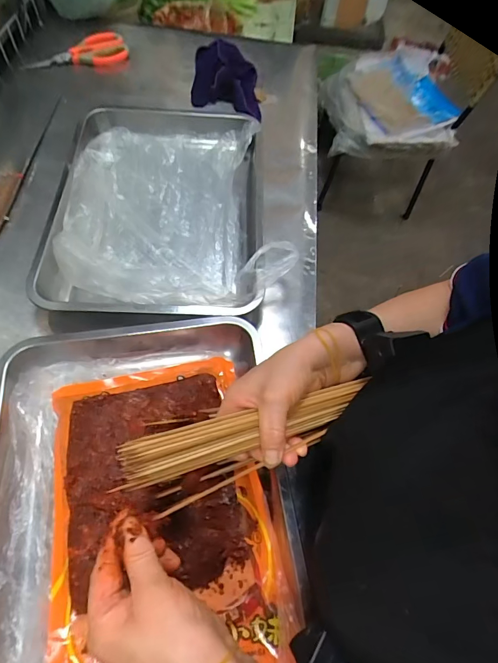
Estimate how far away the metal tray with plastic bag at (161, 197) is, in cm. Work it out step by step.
Edge pixels: (32, 260), (297, 260)
Real size: about 37.9 cm
Apparent size = 297 - 32 = 265 px
Focal length: about 400 px
Distance from the camera = focal length * real size / apparent size = 400 * 37.9 / 265 = 57.2 cm
